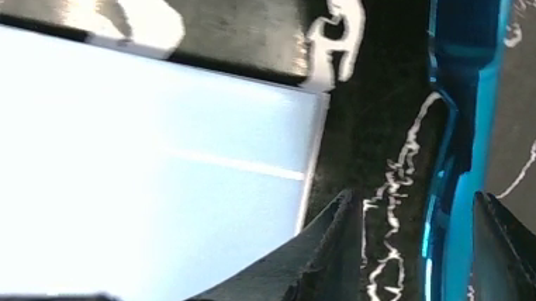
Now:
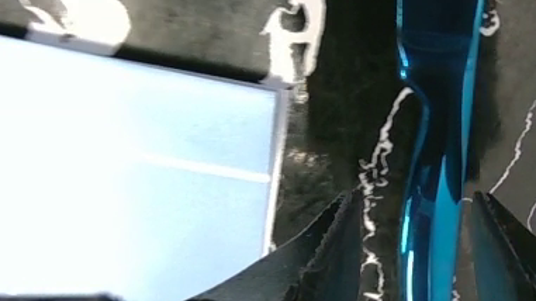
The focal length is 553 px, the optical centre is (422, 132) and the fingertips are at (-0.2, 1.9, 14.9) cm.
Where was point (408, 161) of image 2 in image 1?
[433, 161]
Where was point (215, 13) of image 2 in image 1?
[263, 22]
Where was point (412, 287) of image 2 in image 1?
[431, 282]
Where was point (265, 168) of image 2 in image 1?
[299, 166]
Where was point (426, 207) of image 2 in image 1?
[445, 205]
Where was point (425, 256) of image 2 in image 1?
[441, 253]
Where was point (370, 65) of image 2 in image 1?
[401, 72]
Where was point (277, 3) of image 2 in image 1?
[320, 13]
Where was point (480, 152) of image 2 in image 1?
[499, 154]
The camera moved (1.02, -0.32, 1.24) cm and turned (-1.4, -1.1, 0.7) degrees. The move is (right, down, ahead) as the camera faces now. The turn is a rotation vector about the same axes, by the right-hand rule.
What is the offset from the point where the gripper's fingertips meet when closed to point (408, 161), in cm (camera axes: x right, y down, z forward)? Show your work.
Match in image 1: (433, 161)
Lens distortion: small
Corrected for the turn = (433, 161) rotated by (1.4, 1.1, -0.7) degrees = (444, 147)
Disparity in x = 444 - 408 = 36 px
Pixels from centre = 444 - 422 = 22 px
Depth = (focal length × move right - pixels from centre × move ahead) / disparity = (553 × 1.02 - 22 × 1.24) / 36 = (564.06 - 27.28) / 36 = 536.78 / 36 = 14.9 cm
Right of the camera = (x - centre x) × depth / focal length = (408 - 422) × 14.9 / 553 = -0.4 cm
Down from the camera = (y - centre y) × depth / focal length = (161 - 132) × 14.9 / 553 = 0.8 cm
From the fingertips = (right, down, depth) - fingertips = (-0.4, 0.8, 14.9) - (-0.2, 1.9, 14.9) = (-0.2, -1.1, 0.0) cm
Between the fingers? maybe
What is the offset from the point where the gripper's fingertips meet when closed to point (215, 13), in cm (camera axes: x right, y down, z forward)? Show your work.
Match in image 1: (263, 22)
Lens distortion: small
Corrected for the turn = (263, 22) rotated by (1.4, 1.1, -0.7) degrees = (272, 10)
Disparity in x = 272 - 215 = 57 px
Pixels from centre = 272 - 422 = -150 px
Depth = (focal length × move right - pixels from centre × move ahead) / disparity = (553 × 1.02 - (-150) × 1.24) / 57 = (564.06 - (-186)) / 57 = 750.06 / 57 = 13.2 cm
Right of the camera = (x - centre x) × depth / focal length = (215 - 422) × 13.2 / 553 = -4.9 cm
Down from the camera = (y - centre y) × depth / focal length = (13 - 132) × 13.2 / 553 = -2.8 cm
From the fingertips = (right, down, depth) - fingertips = (-4.9, -2.8, 13.2) - (-0.2, 1.9, 14.9) = (-4.7, -4.7, -1.7) cm
Between the fingers? no
